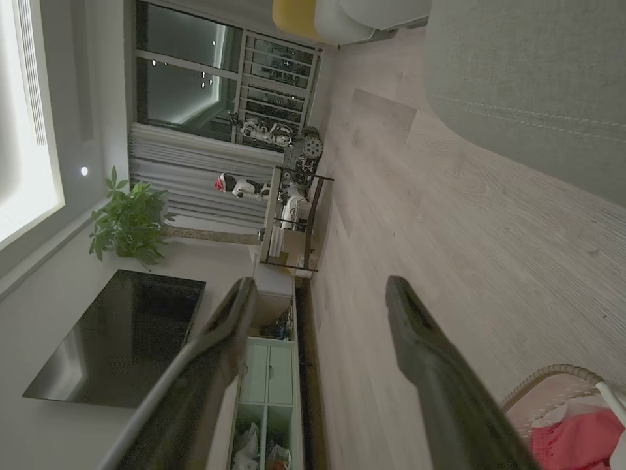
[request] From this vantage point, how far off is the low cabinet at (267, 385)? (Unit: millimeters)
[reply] 1764 mm.
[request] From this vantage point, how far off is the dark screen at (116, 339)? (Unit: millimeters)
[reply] 2094 mm.
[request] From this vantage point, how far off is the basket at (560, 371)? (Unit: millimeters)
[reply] 362 mm.
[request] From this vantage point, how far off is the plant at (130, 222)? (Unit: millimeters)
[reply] 3153 mm.
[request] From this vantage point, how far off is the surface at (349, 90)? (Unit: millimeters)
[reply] 2366 mm.
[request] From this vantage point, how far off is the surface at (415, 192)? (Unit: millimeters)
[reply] 1112 mm.
